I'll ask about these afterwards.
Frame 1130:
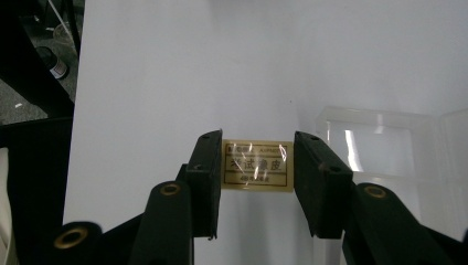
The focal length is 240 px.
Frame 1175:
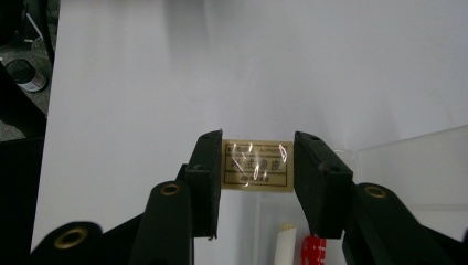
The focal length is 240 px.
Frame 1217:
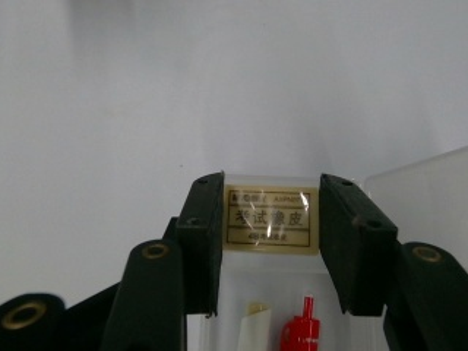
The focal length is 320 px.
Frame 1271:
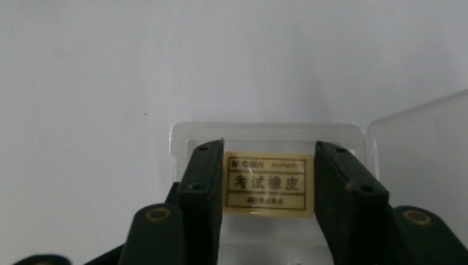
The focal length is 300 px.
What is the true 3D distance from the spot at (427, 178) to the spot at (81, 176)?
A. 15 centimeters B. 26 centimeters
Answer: A. 15 centimeters
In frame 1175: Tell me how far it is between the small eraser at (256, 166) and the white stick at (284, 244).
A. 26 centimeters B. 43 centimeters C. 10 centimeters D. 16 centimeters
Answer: C. 10 centimeters
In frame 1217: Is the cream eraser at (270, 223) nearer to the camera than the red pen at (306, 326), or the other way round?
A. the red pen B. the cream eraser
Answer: B. the cream eraser
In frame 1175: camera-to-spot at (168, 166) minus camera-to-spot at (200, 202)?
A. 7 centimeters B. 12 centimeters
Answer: B. 12 centimeters
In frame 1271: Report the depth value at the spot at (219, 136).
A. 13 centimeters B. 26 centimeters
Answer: A. 13 centimeters
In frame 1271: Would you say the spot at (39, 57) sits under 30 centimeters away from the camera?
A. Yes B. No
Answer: A. Yes
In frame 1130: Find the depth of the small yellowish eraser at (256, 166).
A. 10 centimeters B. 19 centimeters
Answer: A. 10 centimeters
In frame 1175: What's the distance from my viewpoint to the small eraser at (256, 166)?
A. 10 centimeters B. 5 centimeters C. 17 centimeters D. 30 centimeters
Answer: A. 10 centimeters
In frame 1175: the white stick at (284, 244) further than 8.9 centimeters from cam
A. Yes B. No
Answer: A. Yes
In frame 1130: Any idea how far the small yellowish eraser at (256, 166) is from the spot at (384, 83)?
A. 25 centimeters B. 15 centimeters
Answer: B. 15 centimeters
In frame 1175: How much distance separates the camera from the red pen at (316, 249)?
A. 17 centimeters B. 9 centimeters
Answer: A. 17 centimeters
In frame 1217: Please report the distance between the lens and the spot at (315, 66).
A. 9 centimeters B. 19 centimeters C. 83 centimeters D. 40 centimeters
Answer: B. 19 centimeters
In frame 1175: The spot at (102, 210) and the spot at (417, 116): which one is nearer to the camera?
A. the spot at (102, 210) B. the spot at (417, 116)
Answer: A. the spot at (102, 210)
